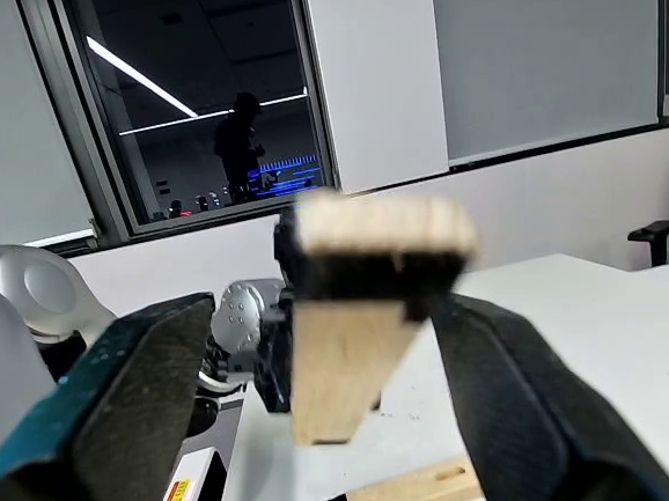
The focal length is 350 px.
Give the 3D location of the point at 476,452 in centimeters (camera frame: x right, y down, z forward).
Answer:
(3.1, 4.4, 7.3)

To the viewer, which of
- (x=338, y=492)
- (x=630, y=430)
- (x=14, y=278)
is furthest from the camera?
(x=338, y=492)

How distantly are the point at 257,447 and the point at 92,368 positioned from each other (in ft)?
1.45

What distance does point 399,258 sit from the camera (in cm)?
9.2

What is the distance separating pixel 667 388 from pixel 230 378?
47.8 cm

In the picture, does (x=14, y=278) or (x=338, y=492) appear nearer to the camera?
(x=14, y=278)

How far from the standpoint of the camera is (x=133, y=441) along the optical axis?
6.1cm

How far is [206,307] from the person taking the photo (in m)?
0.10

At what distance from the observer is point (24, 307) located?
0.777 feet

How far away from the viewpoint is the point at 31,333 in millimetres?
236

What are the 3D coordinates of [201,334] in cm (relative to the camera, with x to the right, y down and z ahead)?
(-3.6, 2.3, 9.3)

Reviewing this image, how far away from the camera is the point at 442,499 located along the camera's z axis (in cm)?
30.2

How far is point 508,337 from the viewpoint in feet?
0.22

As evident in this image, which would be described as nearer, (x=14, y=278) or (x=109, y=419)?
(x=109, y=419)

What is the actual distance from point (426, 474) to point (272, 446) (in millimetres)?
199

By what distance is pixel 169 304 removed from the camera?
0.09 m

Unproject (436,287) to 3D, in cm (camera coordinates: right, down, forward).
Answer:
(2.9, 1.1, 9.9)

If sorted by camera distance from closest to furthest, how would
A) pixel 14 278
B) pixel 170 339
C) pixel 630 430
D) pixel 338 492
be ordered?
1. pixel 630 430
2. pixel 170 339
3. pixel 14 278
4. pixel 338 492

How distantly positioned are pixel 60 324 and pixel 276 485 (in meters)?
0.27

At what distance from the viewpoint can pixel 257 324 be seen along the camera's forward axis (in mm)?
292

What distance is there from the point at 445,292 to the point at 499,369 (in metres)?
0.04

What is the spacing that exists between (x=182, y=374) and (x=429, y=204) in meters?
0.08

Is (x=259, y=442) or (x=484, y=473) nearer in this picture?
(x=484, y=473)
